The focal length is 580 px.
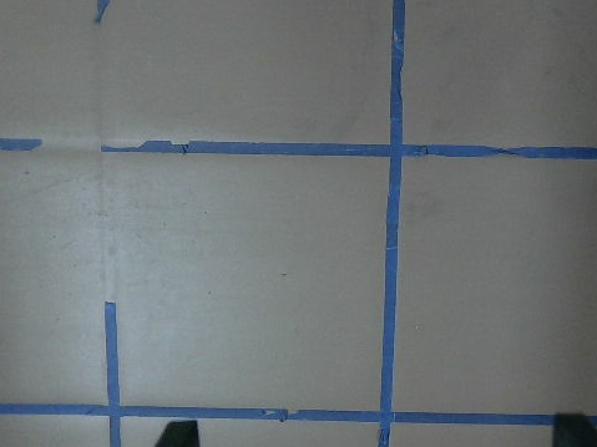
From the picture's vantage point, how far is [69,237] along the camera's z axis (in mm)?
517

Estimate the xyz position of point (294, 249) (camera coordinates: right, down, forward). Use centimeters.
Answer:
(-0.3, 2.3, 50.6)

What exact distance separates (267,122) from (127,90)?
12.0 cm

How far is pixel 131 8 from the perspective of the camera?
1.594 ft

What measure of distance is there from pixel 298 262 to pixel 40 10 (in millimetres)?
300

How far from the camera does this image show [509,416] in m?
0.515

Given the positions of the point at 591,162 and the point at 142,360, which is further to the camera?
the point at 142,360

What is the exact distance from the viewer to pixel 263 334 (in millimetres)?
518

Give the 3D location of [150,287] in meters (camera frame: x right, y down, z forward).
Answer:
(-0.130, 0.056, 0.519)

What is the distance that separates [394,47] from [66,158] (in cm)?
29.3

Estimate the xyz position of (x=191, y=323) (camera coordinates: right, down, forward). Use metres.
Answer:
(-0.095, 0.089, 0.521)

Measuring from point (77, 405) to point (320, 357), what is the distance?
226 mm

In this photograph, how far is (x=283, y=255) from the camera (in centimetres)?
50.7

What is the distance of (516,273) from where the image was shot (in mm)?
496

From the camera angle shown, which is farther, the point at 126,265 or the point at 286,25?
the point at 126,265

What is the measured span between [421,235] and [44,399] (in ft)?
1.219

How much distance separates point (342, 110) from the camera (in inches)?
19.14

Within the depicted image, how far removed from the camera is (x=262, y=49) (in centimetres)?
48.3

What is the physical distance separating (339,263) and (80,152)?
242mm

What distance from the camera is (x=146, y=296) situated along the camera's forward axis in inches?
20.47
